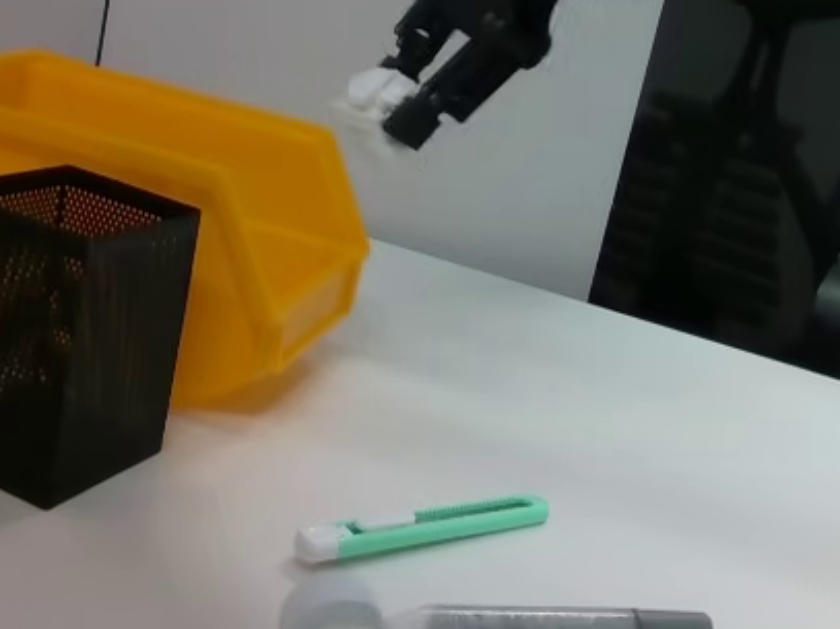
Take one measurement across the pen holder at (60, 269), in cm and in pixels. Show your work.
Physical size ~ 13.7 cm
Opposite edges: (28, 499), (75, 168)
Apparent size = sqrt((75 - 28)**2 + (499 - 168)**2) = 334 px
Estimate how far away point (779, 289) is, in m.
1.655
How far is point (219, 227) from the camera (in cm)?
54.5
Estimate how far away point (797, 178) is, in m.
1.670
